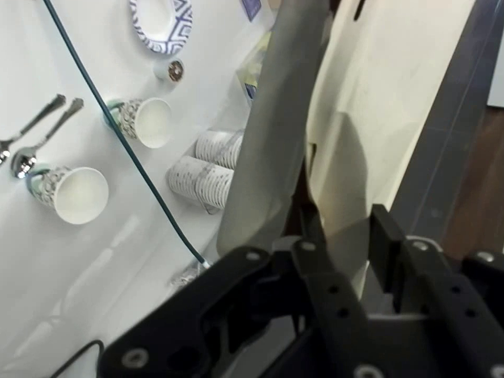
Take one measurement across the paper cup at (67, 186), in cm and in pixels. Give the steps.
Real span ≈ 8.1 cm
Opposite edges: (67, 167), (67, 221)
Apparent span = 221 - 167 = 54 px
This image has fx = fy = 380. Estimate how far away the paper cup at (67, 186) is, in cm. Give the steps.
Distance from the camera = focal length · real span / apparent span = 380 · 8.1 / 54 = 57.0 cm
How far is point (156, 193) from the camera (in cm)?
66.1
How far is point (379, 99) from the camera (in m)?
0.148
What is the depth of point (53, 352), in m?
0.740
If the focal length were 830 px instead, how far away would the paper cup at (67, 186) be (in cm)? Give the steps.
Distance from the camera = focal length · real span / apparent span = 830 · 8.1 / 54 = 124.5 cm
